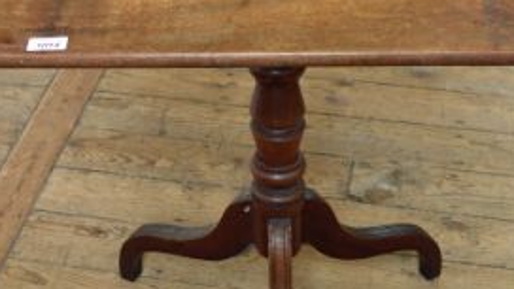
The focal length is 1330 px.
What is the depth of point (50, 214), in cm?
205.7
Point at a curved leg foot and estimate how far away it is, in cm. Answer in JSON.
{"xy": [365, 237], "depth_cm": 191.1}
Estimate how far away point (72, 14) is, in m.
1.41
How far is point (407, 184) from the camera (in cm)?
209.0
